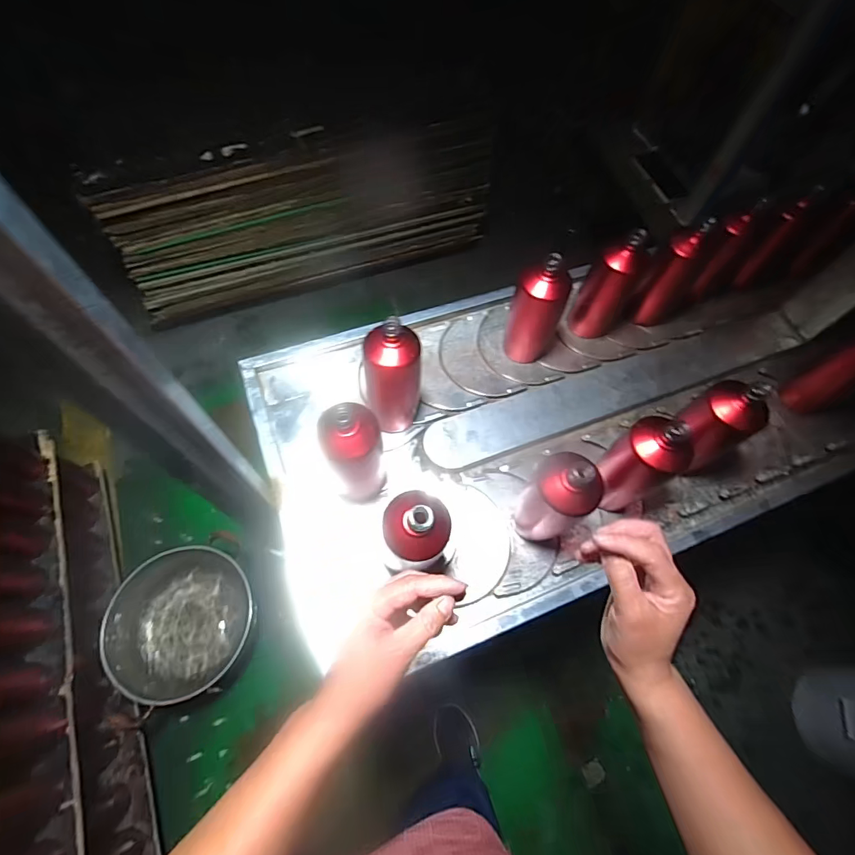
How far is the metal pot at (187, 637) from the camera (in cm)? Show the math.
Endpoints: (177, 547), (177, 705)
Actual span ≈ 38.1 cm
Span in the image = 705 - 547 = 158 px
Focal length ≈ 450 px
Distance from the camera = focal length × actual span / span in the image = 450 × 38.1 / 158 = 108.5 cm
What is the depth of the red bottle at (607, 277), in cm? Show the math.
Endpoints: (639, 228), (583, 338)
Actual span ≈ 21.0 cm
Span in the image = √((639 - 583)² + (338 - 228)²) = 123 px
Distance from the camera = focal length × actual span / span in the image = 450 × 21.0 / 123 = 76.8 cm
